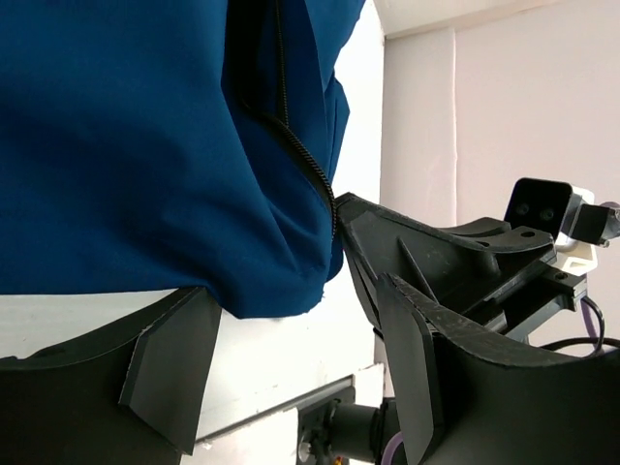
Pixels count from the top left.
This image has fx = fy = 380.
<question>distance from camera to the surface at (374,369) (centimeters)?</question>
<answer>69.3 cm</answer>
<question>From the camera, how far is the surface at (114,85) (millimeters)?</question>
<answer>133 mm</answer>
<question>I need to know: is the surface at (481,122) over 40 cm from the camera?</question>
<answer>yes</answer>
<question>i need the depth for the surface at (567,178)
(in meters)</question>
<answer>0.678 m</answer>
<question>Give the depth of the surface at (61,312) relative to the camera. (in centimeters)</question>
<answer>17.6 cm</answer>
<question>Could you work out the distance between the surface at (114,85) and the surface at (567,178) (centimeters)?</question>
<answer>76.3 cm</answer>
